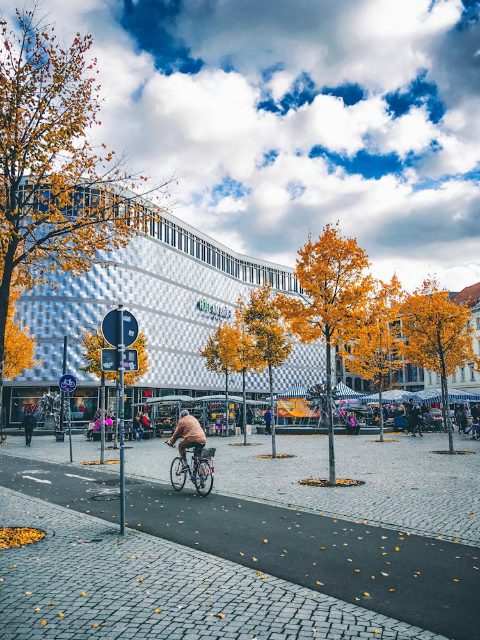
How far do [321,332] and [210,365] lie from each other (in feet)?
77.4

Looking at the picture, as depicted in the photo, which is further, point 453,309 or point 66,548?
point 453,309

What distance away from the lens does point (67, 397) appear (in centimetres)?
3955

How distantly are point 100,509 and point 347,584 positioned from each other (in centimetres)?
547

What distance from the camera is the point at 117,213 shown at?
29.4 feet

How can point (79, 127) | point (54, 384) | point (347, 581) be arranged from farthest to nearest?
point (54, 384)
point (79, 127)
point (347, 581)

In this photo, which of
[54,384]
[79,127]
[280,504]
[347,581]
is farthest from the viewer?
[54,384]

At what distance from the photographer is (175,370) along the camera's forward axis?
60.9 metres

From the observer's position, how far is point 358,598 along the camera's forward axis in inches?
208

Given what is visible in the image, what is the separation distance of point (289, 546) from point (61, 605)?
3.05m

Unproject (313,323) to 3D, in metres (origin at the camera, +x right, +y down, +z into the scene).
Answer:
(1.81, 0.08, 13.96)

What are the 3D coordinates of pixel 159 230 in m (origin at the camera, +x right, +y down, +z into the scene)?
(-8.57, -9.45, 59.72)

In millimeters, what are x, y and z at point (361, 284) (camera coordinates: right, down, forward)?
(2899, -849, 13567)

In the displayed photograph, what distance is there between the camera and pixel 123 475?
7697 mm

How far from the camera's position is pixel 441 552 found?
689cm

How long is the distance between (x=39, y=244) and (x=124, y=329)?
177cm

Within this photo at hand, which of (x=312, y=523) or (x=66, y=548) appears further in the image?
(x=312, y=523)

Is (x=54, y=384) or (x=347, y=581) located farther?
(x=54, y=384)

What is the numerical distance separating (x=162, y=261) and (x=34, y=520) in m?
52.1

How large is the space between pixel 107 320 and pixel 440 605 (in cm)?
565

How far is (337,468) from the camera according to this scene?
630 inches

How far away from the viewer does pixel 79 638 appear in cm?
438

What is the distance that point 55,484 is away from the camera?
13.2m
